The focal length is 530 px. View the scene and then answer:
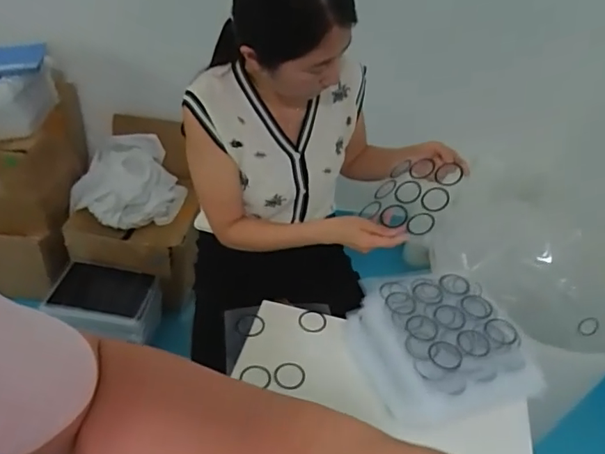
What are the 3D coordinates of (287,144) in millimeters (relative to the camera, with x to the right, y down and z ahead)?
(-30, -159, 1013)

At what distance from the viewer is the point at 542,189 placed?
1.600m

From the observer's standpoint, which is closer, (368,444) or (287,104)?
(368,444)

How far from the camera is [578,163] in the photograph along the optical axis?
1.495 meters

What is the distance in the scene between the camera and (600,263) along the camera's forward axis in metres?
1.337

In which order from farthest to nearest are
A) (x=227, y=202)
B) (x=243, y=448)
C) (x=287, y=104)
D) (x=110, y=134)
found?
(x=110, y=134) → (x=227, y=202) → (x=287, y=104) → (x=243, y=448)

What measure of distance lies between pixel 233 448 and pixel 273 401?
0.114 ft

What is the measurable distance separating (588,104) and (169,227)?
1.208m

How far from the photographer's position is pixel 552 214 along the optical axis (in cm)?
164.0

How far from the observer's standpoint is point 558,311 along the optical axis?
1.391 m

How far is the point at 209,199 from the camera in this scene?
1.081 metres

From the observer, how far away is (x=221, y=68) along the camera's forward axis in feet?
3.092

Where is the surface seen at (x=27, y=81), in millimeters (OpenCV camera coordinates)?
(-795, -420, 1520)

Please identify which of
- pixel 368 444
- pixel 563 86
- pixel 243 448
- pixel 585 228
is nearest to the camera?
pixel 368 444

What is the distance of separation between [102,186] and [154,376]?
4.747 ft

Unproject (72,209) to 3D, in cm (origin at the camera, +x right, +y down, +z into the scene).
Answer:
(-74.3, -5.8, 170.2)

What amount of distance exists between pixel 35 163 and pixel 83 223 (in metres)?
0.272

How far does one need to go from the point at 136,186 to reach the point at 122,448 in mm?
1400

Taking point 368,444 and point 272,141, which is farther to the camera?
point 272,141

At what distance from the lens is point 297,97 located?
3.013 feet

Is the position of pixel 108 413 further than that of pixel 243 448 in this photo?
Yes

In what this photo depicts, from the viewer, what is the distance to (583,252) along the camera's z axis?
137.3cm

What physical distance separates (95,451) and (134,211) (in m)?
1.371
